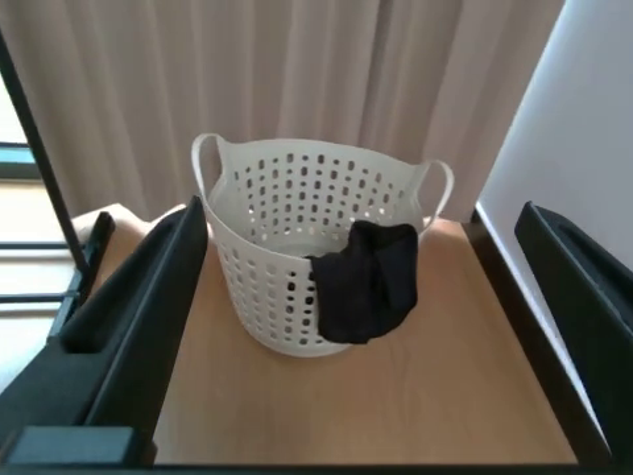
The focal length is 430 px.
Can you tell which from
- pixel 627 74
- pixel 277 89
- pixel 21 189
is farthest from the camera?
pixel 21 189

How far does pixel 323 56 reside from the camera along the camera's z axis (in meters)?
0.868

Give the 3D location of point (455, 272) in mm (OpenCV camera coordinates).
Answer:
(382, 96, 1151)

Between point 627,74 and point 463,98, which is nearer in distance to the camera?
point 627,74

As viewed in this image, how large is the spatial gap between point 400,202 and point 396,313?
0.284 meters

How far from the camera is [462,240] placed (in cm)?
125.1

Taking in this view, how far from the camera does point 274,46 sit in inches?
33.22

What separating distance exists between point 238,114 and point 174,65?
16.6cm

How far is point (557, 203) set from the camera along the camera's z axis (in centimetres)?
87.5

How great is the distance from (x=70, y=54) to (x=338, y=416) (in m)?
0.907

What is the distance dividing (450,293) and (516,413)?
0.326m

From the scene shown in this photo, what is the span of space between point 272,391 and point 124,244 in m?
0.547

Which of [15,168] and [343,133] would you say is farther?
[15,168]

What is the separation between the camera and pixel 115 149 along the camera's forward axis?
965 mm

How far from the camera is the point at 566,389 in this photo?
828mm

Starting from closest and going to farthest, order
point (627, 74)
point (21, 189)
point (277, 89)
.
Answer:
1. point (627, 74)
2. point (277, 89)
3. point (21, 189)

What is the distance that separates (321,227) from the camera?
3.484 ft

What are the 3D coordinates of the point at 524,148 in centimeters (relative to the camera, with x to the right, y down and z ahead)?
(49.3, -21.1, 98.8)

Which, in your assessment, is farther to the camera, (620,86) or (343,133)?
(343,133)

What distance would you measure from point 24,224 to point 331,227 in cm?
78.8

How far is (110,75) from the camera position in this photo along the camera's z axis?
0.852 metres

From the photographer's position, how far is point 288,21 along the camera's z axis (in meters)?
0.790

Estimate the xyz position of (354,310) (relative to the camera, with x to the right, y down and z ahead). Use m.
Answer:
(0.062, 0.117, 0.682)
